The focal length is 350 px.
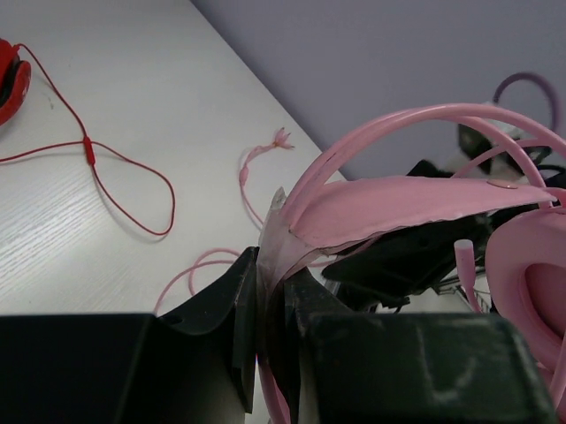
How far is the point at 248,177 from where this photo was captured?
65.1cm

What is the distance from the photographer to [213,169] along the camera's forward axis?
1.987 ft

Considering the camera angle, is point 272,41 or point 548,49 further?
point 272,41

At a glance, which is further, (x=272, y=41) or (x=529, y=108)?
(x=272, y=41)

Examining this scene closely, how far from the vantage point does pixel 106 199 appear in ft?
1.508

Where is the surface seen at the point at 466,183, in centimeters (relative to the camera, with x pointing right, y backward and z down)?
(7.6, -14.5, -1.4)

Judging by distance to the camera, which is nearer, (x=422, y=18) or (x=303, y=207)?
(x=303, y=207)

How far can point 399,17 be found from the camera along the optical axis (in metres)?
0.646

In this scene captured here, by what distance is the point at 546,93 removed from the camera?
621 millimetres

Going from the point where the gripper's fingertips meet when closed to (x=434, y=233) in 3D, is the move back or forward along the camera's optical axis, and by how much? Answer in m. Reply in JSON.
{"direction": "forward", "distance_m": 0.113}

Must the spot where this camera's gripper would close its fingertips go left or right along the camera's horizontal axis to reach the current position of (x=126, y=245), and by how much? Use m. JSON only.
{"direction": "left", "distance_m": 0.203}

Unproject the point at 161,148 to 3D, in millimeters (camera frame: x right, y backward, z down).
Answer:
(-198, -550, -109)

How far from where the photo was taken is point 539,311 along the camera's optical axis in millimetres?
193

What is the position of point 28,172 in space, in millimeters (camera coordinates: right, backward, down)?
(-308, -410, -53)

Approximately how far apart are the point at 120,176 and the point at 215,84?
1.041ft

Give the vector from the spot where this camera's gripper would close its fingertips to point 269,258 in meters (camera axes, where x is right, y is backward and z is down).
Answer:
(0.000, 0.034, -0.002)

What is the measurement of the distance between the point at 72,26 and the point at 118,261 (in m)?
0.390

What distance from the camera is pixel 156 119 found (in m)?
0.569

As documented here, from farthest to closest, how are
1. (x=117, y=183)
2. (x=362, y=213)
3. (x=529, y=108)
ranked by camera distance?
(x=529, y=108) → (x=117, y=183) → (x=362, y=213)

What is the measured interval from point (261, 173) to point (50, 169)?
0.354 m

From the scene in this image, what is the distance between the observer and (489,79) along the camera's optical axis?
64.0cm

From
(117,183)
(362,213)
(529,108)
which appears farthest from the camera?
(529,108)

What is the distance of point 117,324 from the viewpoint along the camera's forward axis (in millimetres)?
34

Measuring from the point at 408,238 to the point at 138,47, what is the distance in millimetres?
585

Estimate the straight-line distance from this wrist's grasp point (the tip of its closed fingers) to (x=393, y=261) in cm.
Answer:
16.0

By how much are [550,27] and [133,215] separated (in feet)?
2.356

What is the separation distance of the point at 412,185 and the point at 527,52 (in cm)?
64.0
